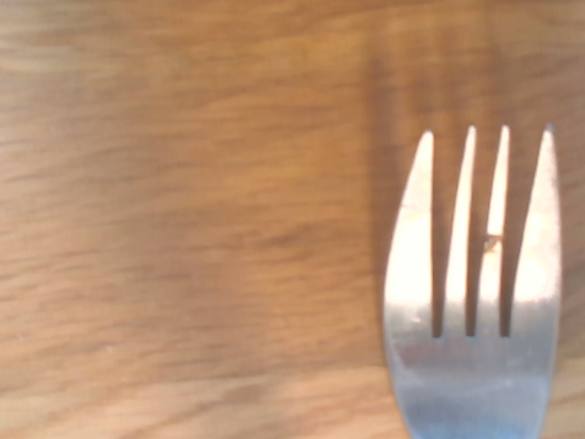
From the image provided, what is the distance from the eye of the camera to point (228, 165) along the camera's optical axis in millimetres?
140

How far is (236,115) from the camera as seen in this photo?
0.140 meters

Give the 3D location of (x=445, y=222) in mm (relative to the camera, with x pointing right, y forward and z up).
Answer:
(25, 142, 0)

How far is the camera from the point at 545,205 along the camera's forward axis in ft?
0.471

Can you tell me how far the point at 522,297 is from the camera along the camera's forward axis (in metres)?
0.144

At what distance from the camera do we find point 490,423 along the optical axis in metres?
0.142

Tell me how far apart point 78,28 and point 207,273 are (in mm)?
44

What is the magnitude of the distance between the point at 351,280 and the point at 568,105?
4.5 cm

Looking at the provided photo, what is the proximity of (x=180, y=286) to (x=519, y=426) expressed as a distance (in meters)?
0.058

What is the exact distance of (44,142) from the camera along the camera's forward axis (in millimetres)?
138

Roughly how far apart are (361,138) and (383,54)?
0.014 meters

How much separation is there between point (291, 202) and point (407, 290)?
0.077 feet

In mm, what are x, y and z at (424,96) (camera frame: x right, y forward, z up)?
(21, 142, 20)

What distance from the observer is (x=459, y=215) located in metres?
0.143

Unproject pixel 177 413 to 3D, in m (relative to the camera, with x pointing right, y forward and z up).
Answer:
(-0.018, 0.140, -0.031)

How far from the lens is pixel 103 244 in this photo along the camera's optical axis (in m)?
0.139

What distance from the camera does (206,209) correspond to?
0.458 ft

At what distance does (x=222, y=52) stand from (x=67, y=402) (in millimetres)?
61
